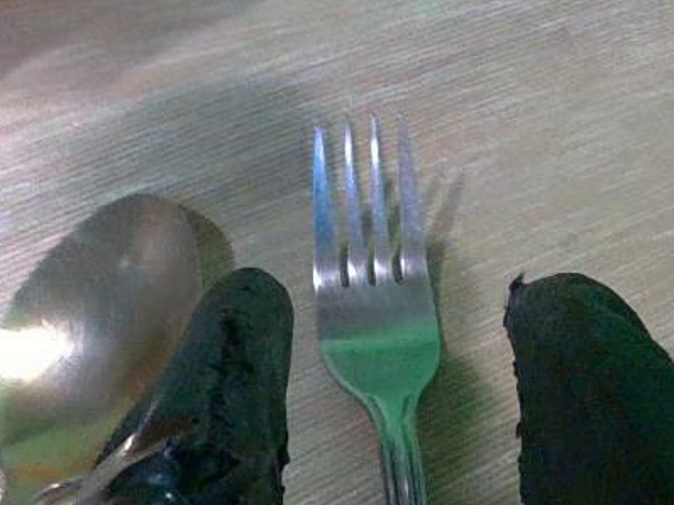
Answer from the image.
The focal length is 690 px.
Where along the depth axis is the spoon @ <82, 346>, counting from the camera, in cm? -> 13.2
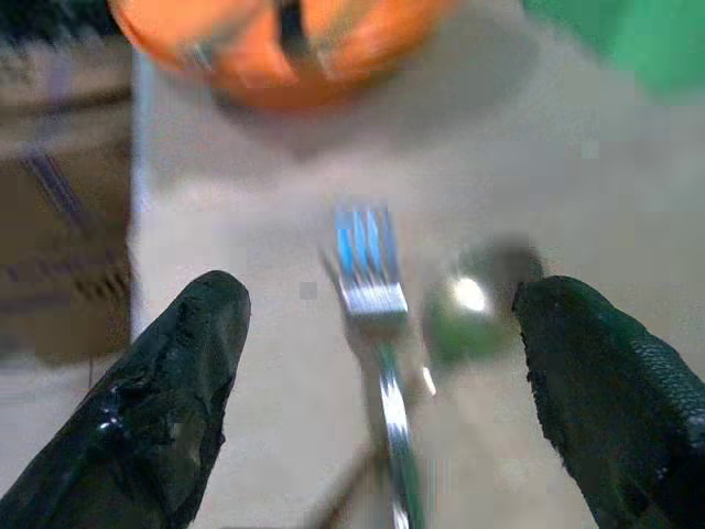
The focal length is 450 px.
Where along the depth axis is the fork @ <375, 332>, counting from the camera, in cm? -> 17.7
